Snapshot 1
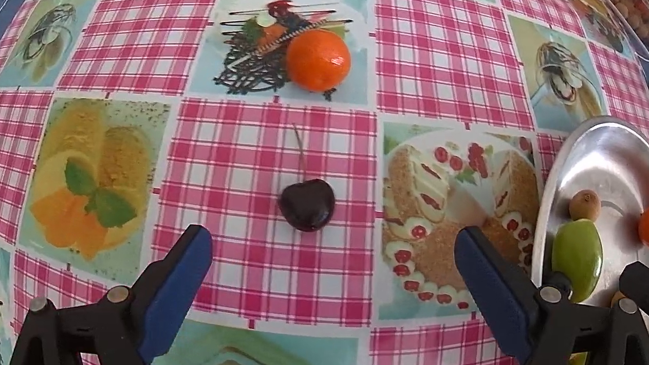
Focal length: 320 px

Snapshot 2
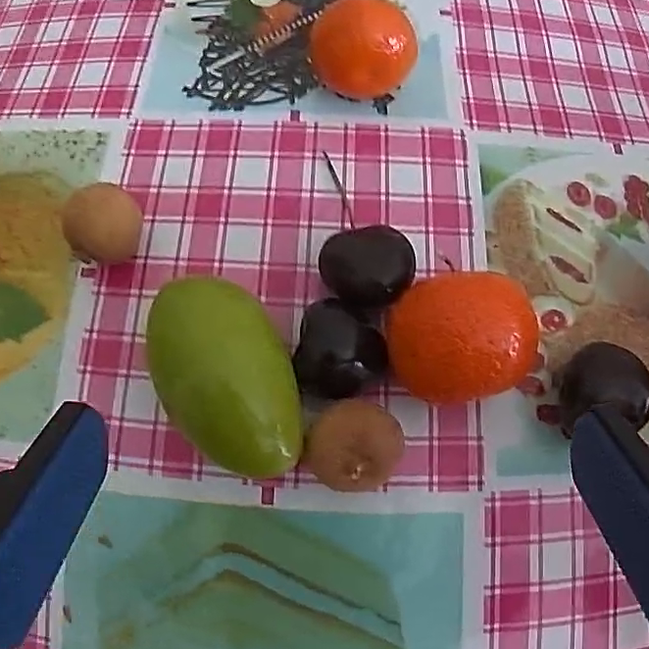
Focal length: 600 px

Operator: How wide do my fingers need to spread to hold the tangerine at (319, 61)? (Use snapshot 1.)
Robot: Maybe 3.8 cm.
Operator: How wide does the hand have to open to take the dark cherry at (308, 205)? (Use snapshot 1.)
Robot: About 2.7 cm, judging by the image.
